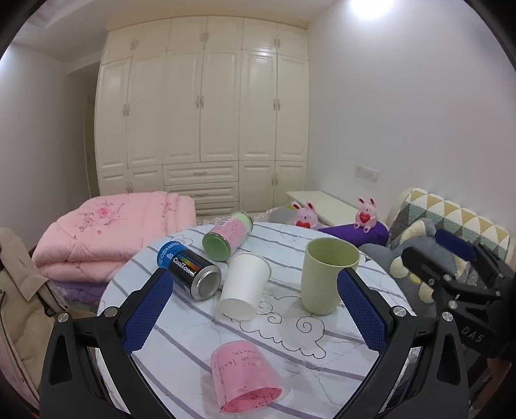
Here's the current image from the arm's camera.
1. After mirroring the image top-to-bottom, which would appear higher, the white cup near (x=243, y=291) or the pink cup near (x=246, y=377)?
the pink cup
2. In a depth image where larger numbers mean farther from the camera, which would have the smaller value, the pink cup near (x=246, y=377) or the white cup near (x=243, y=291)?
the pink cup
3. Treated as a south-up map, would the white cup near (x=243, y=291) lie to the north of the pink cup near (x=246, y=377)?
no
